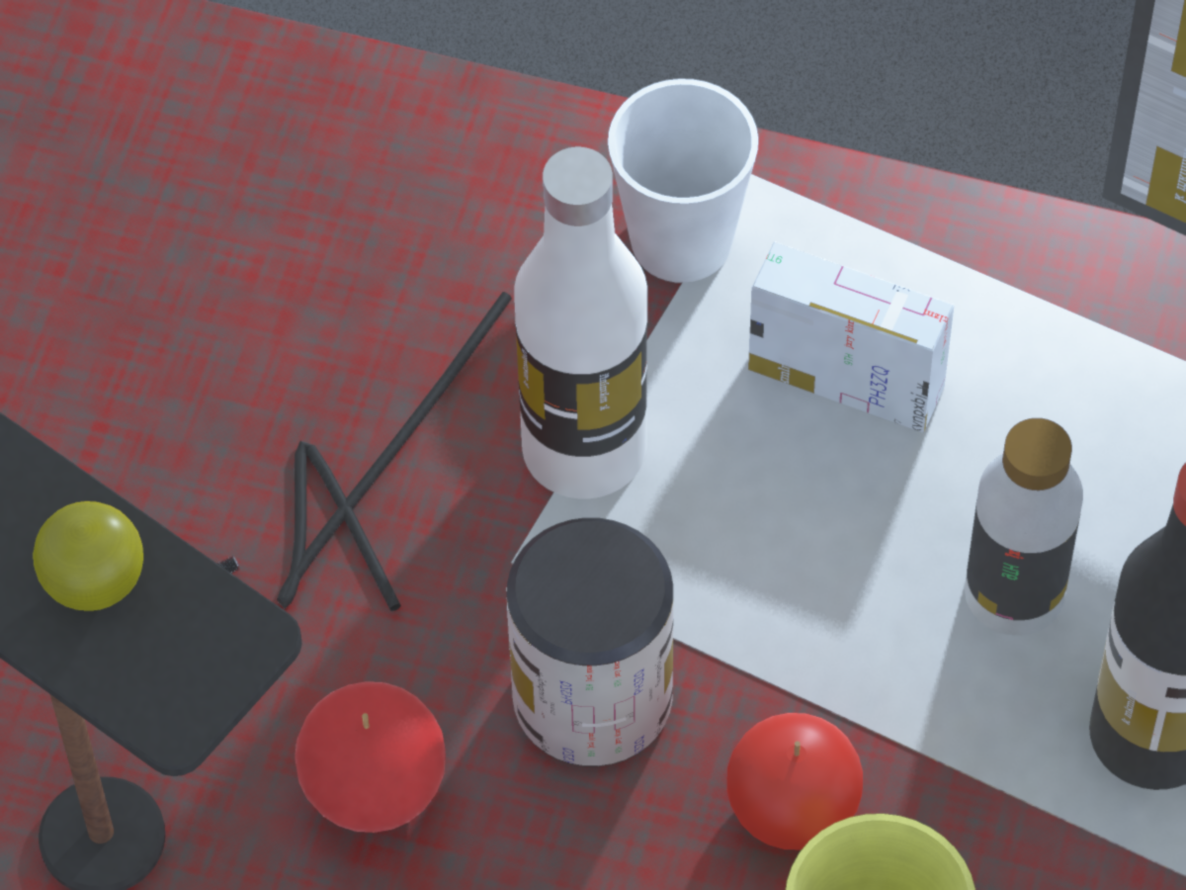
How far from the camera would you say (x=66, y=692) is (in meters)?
1.612

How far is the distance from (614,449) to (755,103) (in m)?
1.324

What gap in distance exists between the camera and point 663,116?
200.1cm

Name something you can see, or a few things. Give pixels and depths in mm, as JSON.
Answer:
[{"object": "bottle", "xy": [1024, 530], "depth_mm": 1848}]

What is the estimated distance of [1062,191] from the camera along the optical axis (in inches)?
125.37

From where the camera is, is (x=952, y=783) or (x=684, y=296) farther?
(x=684, y=296)

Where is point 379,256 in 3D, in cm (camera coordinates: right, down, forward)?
(-10.6, -9.3, 204.3)

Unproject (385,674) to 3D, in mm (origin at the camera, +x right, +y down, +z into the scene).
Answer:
(-97, 107, 1926)

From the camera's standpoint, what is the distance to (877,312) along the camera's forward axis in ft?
6.337

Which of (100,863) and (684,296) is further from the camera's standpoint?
(684,296)

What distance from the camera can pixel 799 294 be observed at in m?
1.937

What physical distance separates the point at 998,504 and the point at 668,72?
143.8cm

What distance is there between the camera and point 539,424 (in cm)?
192.6

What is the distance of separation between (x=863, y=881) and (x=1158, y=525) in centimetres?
24.8

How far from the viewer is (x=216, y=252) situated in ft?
6.709

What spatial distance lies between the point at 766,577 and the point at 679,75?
1.342 meters

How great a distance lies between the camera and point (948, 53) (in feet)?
10.665
